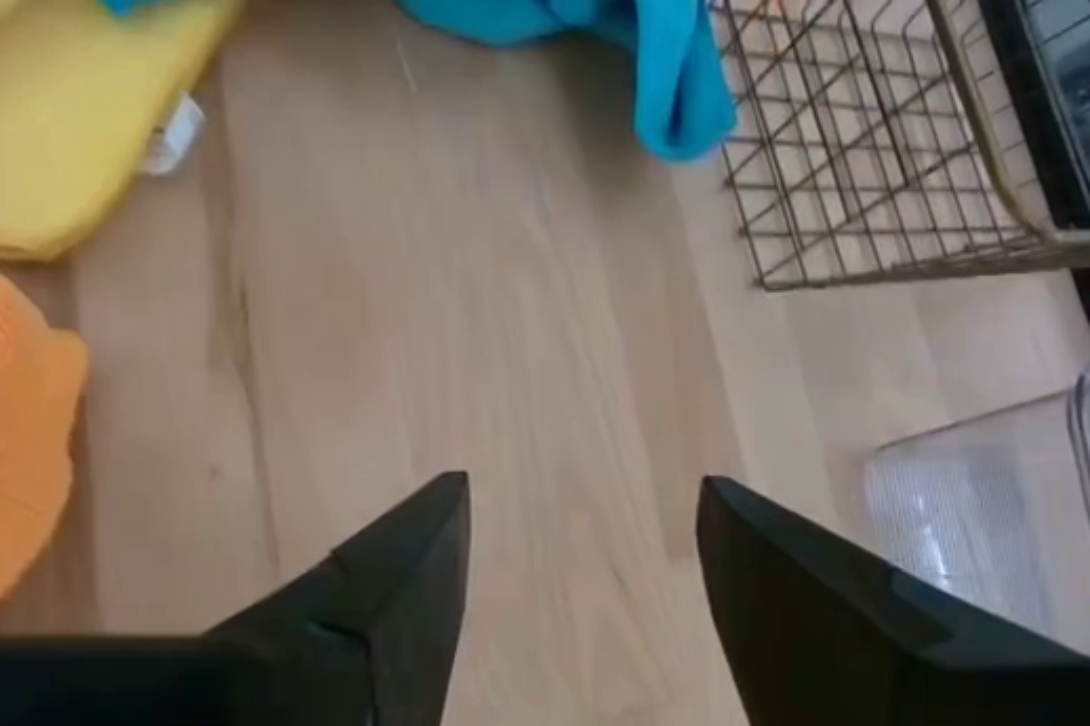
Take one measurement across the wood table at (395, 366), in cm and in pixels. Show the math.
Actual size ~ 31.9 cm
Opposite edges: (47, 270), (860, 495)
Apparent size = sqrt((860 - 47)**2 + (495 - 270)**2) = 844 px
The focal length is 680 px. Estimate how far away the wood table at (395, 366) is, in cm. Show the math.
Distance = focal length * actual size / apparent size = 680 * 31.9 / 844 = 25.7 cm
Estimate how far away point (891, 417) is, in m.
0.326
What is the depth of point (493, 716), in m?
0.215
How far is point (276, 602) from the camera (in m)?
0.063
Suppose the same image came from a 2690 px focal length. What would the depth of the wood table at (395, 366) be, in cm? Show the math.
Distance = focal length * actual size / apparent size = 2690 * 31.9 / 844 = 101.7 cm
